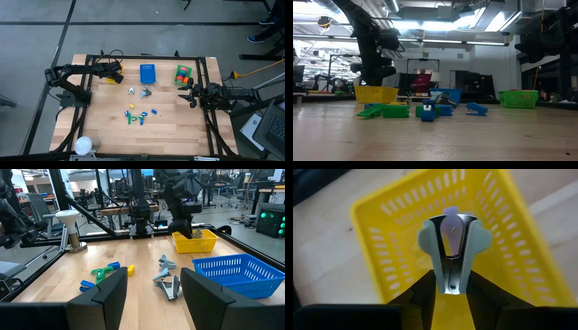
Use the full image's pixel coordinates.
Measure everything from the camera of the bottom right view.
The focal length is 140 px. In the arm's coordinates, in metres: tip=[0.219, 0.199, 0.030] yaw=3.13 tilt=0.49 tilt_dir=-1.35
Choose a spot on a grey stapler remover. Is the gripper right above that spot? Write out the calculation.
Grey stapler remover: at (436, 254)
Spot straight below the gripper: (450, 276)
Error right in the image ≈ -0.008 m
Error up in the image ≈ 0.015 m
Image right, in the arm's axes = (cos(yaw), sin(yaw)) = (cos(3.13), sin(3.13)) = (-1.000, 0.012)
Image up, in the arm's axes = (-sin(yaw), cos(yaw)) = (-0.012, -1.000)
Move = error right * image right + error up * image up = -0.008 * (-1.000, 0.012) + 0.015 * (-0.012, -1.000) = (0.008, -0.015) m
Target = tip + move = (0.219, 0.199) + (0.008, -0.015) = (0.227, 0.184) m
Distance to move = sqrt(0.008^2 + (-0.015)^2) = 0.017 m
Lined up (within 0.02 m)? 0.017 < 0.02, so yes
